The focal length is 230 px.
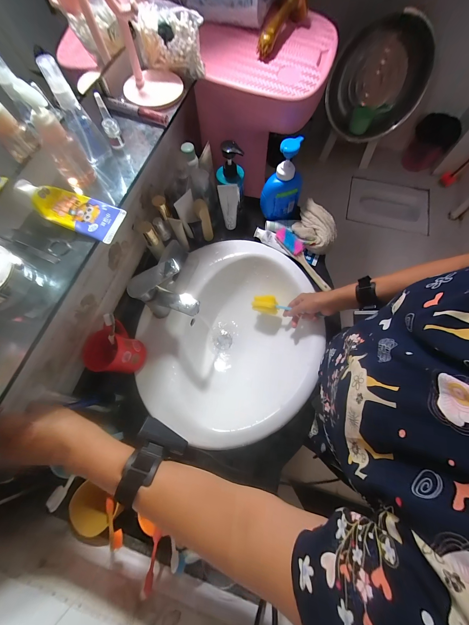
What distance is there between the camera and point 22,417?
0.940ft

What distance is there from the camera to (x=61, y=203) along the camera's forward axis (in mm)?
297

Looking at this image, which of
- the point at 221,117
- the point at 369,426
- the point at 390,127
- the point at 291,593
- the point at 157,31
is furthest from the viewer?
the point at 390,127

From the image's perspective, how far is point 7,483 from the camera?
0.355m

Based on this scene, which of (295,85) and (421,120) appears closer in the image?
(295,85)

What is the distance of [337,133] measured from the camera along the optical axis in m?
1.619

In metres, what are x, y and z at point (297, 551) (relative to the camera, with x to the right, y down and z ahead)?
(0.050, 0.191, 0.184)

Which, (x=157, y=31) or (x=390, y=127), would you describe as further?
(x=390, y=127)

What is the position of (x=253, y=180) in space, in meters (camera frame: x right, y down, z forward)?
(0.064, -0.445, 0.777)

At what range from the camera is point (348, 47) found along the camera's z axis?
1.268m

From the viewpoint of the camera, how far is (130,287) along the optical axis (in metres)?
0.473

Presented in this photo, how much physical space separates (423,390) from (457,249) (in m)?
2.208

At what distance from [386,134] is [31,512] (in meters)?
2.490

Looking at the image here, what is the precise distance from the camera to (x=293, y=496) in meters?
0.477

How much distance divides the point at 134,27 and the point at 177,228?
0.338 metres

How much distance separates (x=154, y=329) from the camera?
23.28 inches

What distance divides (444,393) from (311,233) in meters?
0.537

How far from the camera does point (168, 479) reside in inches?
10.73

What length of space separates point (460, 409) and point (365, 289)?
1.102 feet

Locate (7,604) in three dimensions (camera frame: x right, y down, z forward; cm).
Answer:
(-26.8, 34.5, 27.2)

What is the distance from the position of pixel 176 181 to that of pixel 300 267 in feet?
1.372

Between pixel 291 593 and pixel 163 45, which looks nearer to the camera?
pixel 291 593

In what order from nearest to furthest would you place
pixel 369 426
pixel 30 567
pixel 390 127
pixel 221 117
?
pixel 369 426
pixel 30 567
pixel 221 117
pixel 390 127
